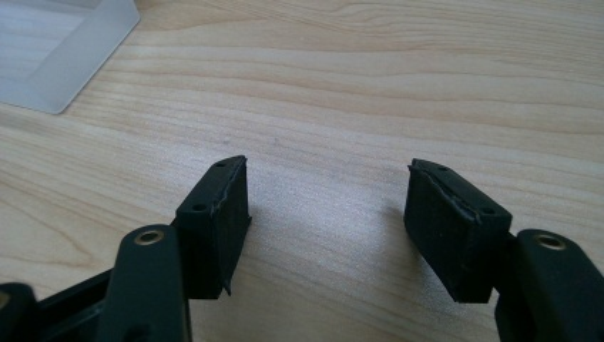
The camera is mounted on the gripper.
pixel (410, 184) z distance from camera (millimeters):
89
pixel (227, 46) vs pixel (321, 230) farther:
pixel (227, 46)
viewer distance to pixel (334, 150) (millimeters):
121
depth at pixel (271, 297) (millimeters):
95
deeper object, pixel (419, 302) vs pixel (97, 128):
pixel (97, 128)
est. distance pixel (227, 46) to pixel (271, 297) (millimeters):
117
